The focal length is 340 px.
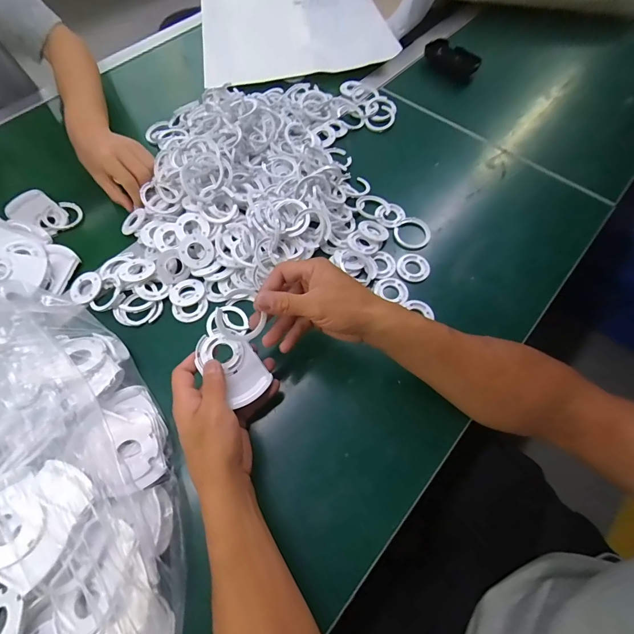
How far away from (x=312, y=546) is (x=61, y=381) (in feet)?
0.963

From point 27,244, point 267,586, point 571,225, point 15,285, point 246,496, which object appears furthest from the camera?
point 571,225

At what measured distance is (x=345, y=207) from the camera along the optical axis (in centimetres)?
49.5

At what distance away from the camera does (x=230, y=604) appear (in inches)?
10.35

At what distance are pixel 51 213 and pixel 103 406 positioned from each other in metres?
0.335

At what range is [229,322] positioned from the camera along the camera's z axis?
42.8 cm

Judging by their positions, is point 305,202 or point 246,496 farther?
point 305,202

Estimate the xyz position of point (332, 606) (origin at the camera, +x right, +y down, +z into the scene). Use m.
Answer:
(0.014, 0.259, 0.305)

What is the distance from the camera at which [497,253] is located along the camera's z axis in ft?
1.993

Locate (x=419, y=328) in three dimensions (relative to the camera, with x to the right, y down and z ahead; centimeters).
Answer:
(9.8, 1.1, 32.8)

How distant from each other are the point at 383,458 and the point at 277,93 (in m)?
0.623

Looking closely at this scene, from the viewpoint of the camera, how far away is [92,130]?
0.477 m

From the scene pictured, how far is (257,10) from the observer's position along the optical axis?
2.683ft

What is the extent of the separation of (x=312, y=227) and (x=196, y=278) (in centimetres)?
17.4

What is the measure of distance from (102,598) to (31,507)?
0.100 meters

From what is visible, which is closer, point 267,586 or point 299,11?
point 267,586

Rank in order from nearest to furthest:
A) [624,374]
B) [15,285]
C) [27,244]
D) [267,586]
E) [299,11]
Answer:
[267,586] < [15,285] < [27,244] < [299,11] < [624,374]

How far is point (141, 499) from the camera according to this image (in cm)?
31.9

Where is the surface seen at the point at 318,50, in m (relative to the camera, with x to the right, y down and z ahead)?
(0.005, -0.635, 0.812)

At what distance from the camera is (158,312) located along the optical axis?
1.434 ft

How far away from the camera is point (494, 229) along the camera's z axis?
1.938 feet

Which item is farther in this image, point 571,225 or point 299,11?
point 299,11

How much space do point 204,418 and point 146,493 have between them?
101 mm
